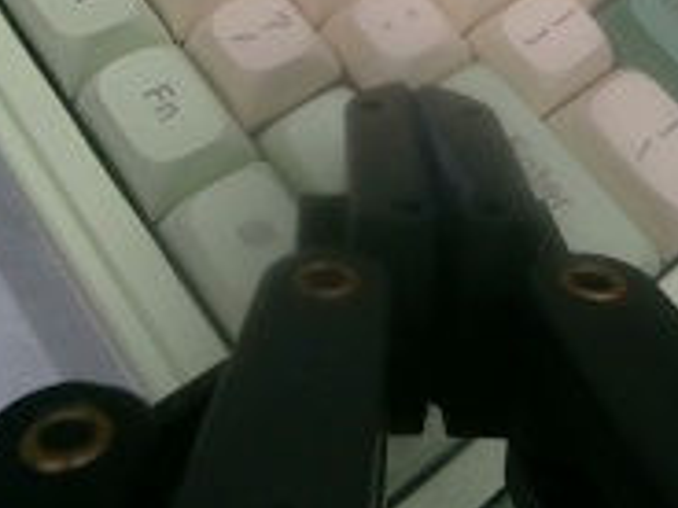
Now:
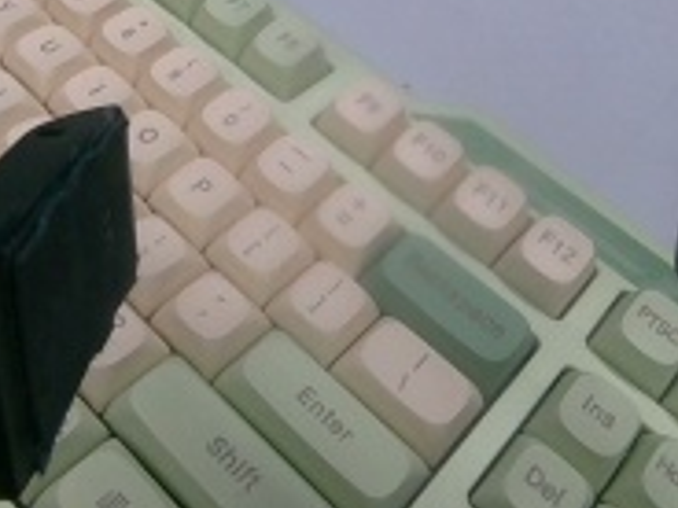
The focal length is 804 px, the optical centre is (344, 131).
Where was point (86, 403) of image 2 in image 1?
[235, 116]
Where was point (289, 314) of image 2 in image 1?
[498, 45]
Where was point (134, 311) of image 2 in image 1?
[299, 11]
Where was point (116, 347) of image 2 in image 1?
[274, 51]
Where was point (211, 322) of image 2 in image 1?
[398, 38]
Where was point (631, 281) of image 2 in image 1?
out of view
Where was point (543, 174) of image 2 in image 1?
out of view
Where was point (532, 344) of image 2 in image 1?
out of view
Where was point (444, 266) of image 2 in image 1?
out of view
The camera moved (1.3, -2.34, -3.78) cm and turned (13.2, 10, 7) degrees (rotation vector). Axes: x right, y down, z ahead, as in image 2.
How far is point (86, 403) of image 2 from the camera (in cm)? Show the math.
Same point in image 1: (235, 116)
Lens distortion: small
Without the rotation = (235, 116) rotated by (-13.2, -10, -7) degrees = (93, 331)
Parallax in y = 331 - 403 = -72 px
Pixels from centre = 331 - 131 = 200 px
Depth = (focal length · move down - pixels from centre · move ahead) / parallax = (804 · (-2.34) - 200 · (-3.78)) / (-72) = (-1881.36 - (-756)) / (-72) = -1125.36 / (-72) = 15.6 cm
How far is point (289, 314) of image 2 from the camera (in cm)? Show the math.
Same point in image 1: (498, 45)
Lens distortion: small
Without the rotation = (498, 45) rotated by (-13.2, -10, -7) degrees = (355, 222)
Parallax in y = 222 - 314 = -92 px
Pixels from centre = 222 - 131 = 91 px
Depth = (focal length · move down - pixels from centre · move ahead) / parallax = (804 · (-2.34) - 91 · (-3.78)) / (-92) = (-1881.36 - (-343.98)) / (-92) = -1537.38 / (-92) = 16.7 cm
